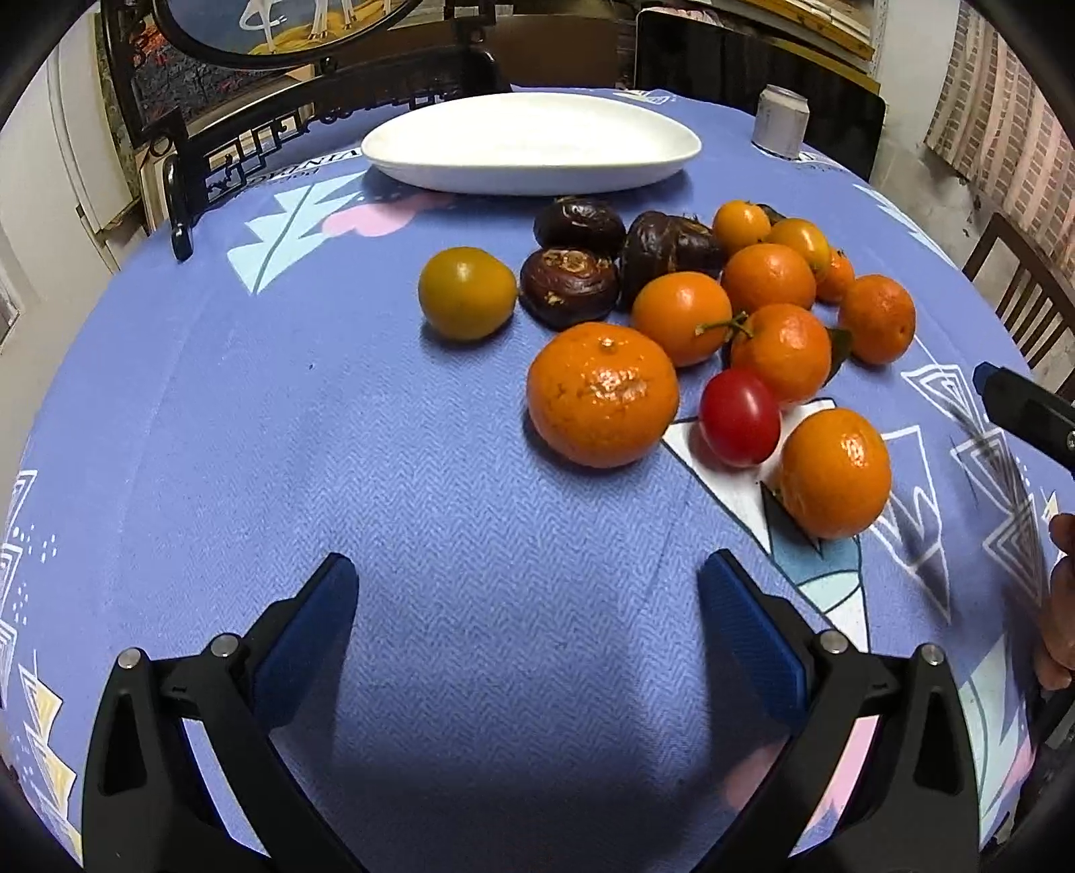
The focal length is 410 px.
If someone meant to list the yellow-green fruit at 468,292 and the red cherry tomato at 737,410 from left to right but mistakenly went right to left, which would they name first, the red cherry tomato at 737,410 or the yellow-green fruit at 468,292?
The red cherry tomato.
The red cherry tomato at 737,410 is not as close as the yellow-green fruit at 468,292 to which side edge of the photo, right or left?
Left.
